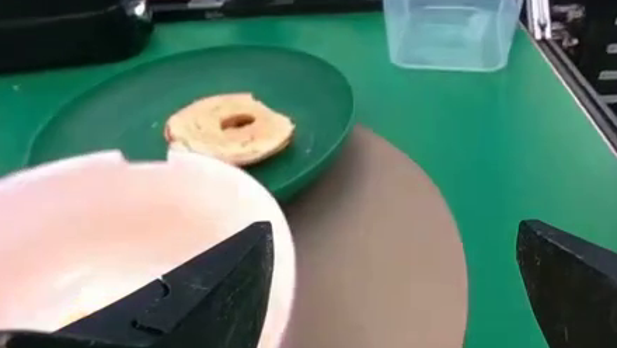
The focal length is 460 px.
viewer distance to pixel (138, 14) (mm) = 588
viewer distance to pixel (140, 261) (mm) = 261
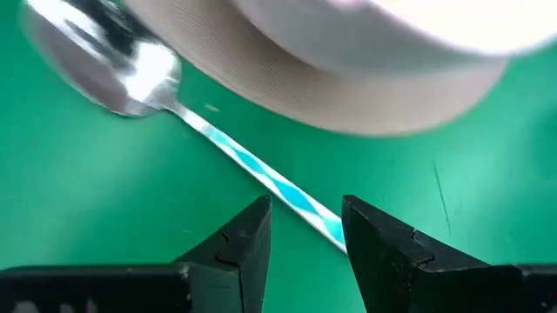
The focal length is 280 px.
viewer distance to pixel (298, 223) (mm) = 166
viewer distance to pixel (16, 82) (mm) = 125
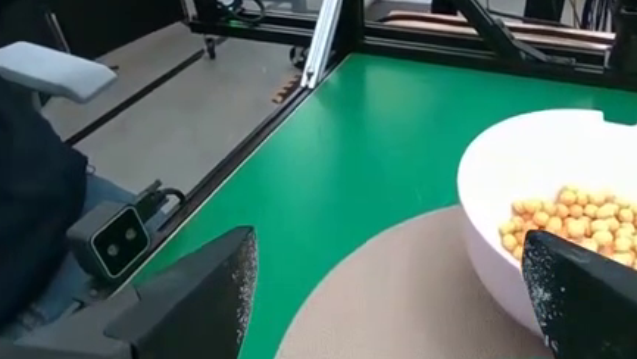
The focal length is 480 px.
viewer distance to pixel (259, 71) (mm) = 2410
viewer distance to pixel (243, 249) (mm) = 97
